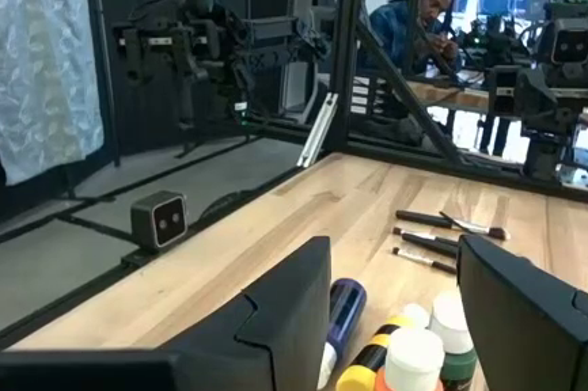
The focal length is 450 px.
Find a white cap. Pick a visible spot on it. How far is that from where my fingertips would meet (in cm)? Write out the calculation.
Where the fingertips would meet: pixel (402, 261), depth ≈ 10.9 cm
White cap: pixel (416, 356), depth ≈ 20.1 cm
Forward = object depth - fingertip depth = 20.1 - 10.9 = 9.2 cm
Right of the fingertips ≈ 1.5 cm
Down from the fingertips ≈ 5.9 cm
Straight-line distance = √(forward² + right² + down²) = √(9.2² + 1.5² + 5.9²) = 11.0 cm
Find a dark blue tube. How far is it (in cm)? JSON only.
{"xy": [346, 291], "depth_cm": 35.9}
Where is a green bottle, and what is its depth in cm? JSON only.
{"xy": [447, 317], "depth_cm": 23.3}
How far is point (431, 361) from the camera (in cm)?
20.1
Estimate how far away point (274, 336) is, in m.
0.061
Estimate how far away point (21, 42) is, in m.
2.057
